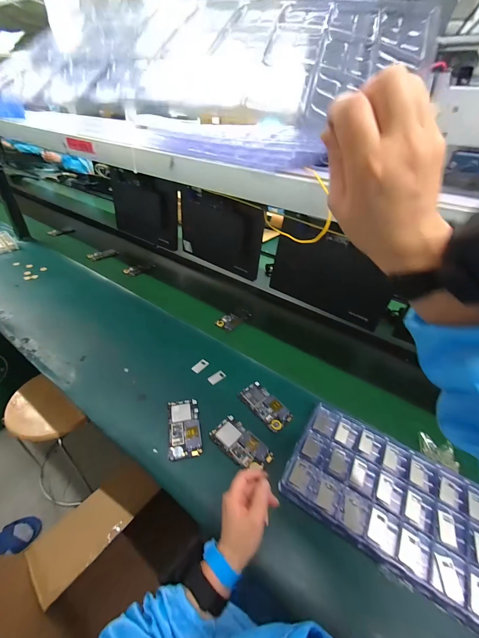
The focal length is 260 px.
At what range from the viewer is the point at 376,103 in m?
0.152

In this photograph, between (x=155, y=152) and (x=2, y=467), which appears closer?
(x=155, y=152)

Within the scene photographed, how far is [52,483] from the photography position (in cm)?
108.0

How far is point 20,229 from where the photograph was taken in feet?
3.845

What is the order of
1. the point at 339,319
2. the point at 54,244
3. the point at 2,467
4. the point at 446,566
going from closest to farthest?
the point at 446,566
the point at 339,319
the point at 2,467
the point at 54,244

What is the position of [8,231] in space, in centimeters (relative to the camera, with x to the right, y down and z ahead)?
(-107.1, -40.3, 120.4)

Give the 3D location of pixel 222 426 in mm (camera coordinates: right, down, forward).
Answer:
(-37, 233, 563)

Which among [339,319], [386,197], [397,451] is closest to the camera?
[386,197]

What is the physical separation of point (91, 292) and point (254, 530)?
826mm

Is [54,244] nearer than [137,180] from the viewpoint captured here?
No

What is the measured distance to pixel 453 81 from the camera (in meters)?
0.403

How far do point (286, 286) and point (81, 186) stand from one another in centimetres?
205.0

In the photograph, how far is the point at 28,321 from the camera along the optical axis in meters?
0.781

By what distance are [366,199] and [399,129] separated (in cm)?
3.9

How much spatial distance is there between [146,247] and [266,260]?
1.976 ft

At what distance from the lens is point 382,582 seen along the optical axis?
398mm

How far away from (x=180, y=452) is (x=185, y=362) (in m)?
0.234

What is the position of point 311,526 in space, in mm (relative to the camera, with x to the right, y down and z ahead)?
(126, 365, 456)

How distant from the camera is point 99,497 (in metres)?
0.772

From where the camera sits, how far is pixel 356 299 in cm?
77.7

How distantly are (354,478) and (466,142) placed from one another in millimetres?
604

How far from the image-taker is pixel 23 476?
1.026 metres

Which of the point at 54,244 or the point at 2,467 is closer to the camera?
the point at 2,467
